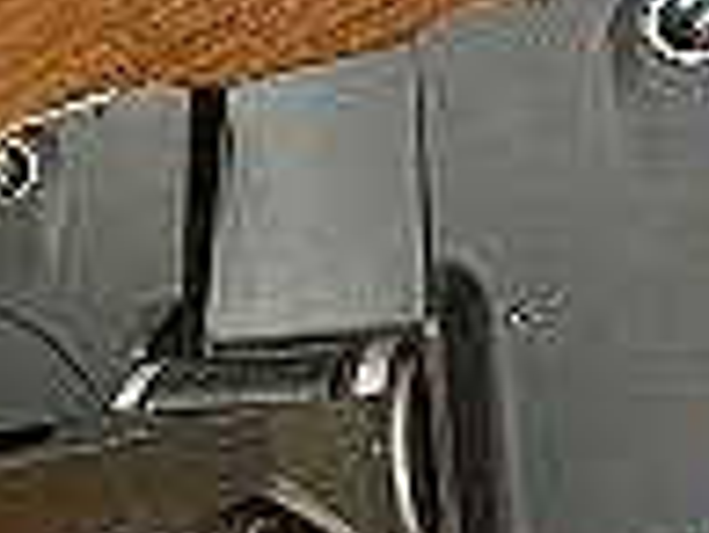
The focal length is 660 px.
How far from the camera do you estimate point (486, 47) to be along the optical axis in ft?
1.429

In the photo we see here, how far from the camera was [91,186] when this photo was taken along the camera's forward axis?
54.9cm

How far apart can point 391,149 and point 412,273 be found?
10.1 centimetres

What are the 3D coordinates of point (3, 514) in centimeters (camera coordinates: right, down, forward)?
(-8.1, 5.7, 15.2)

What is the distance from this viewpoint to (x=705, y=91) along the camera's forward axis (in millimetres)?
381

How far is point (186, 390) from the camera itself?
0.342 m

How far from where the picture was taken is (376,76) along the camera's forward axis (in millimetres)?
512

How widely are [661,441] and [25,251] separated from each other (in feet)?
1.635

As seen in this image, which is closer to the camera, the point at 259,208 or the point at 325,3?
the point at 259,208

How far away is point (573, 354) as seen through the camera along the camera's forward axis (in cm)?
37.3

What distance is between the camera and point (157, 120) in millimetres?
541

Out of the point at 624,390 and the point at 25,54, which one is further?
the point at 25,54

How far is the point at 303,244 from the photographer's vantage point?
1.628ft

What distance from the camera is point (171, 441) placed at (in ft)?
0.638

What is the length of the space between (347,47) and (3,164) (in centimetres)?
38.1

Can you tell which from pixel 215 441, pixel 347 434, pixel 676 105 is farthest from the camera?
pixel 676 105

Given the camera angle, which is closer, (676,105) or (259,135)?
(676,105)

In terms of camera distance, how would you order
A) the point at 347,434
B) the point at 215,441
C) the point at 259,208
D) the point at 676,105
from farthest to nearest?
the point at 259,208 → the point at 676,105 → the point at 347,434 → the point at 215,441

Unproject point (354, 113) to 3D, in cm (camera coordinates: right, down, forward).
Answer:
(0.0, -11.8, 51.1)

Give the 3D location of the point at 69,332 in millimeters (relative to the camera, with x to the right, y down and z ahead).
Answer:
(-225, 52, 524)

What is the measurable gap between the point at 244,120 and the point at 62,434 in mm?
373

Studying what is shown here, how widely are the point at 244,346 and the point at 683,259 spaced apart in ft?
0.982

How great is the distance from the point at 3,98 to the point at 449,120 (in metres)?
0.751
